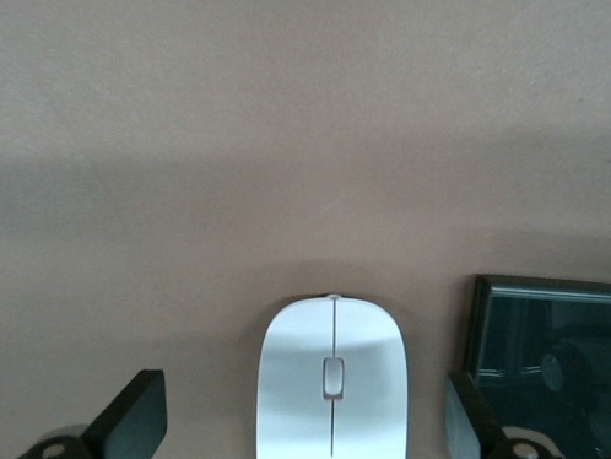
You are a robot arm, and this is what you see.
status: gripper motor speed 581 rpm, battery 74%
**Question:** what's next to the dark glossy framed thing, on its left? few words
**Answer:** A white computer mouse

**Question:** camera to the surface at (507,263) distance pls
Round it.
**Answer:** 7 inches

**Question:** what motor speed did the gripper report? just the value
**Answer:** 581 rpm

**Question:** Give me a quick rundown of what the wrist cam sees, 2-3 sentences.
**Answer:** A white computer mouse sits on a plain beige-grey surface, cut off by the bottom edge of the frame. To its right is a dark, glossy object with a black frame and a reflective face, only partly in view. The dark gripper fingers show at the lower left and lower right.

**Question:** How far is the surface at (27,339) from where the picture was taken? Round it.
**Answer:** 8 inches

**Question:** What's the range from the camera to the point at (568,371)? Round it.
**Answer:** 7 inches

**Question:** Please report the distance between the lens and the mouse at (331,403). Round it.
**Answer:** 7 inches

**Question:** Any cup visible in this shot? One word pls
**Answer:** No

